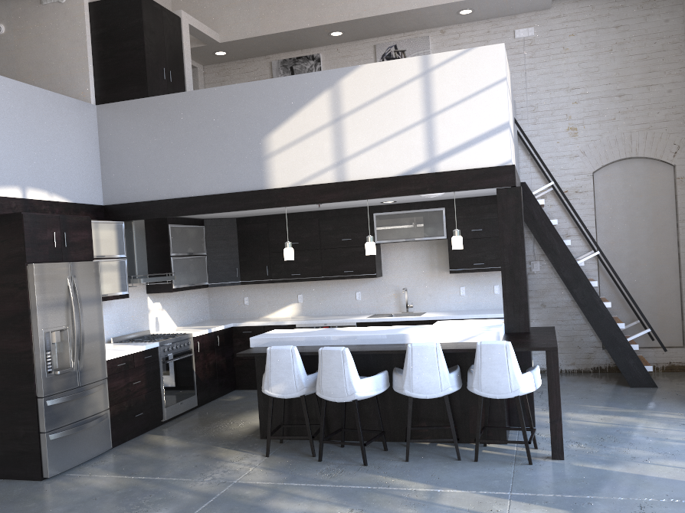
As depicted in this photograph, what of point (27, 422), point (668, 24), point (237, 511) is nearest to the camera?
point (237, 511)

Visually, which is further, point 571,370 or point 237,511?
point 571,370

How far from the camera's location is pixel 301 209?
8.46 metres

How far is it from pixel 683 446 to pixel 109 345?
5417 mm

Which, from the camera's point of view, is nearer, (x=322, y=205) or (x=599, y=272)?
(x=322, y=205)

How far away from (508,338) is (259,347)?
7.31ft

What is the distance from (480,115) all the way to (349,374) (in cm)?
270

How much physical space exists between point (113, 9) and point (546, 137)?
17.7 ft

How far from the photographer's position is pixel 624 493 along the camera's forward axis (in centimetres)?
445

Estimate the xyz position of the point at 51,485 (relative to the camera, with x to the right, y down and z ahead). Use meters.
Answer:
(-2.30, 1.81, 5.28)

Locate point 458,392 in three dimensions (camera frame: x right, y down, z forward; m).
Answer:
(0.99, 1.16, 5.81)

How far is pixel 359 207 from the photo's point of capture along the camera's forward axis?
28.6ft

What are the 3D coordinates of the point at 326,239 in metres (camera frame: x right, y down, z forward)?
(-0.20, -0.22, 8.81)

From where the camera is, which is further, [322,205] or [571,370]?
[571,370]

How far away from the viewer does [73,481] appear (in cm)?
535

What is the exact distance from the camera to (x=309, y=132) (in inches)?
266

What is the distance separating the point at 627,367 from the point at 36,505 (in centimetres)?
610

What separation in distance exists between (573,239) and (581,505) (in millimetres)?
4940

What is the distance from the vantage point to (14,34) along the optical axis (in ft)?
25.2

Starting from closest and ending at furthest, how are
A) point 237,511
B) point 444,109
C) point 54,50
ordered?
point 237,511
point 444,109
point 54,50

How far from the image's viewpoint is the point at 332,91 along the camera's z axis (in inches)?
263

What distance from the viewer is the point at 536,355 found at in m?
8.80

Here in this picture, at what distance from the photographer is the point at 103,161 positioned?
7425 millimetres
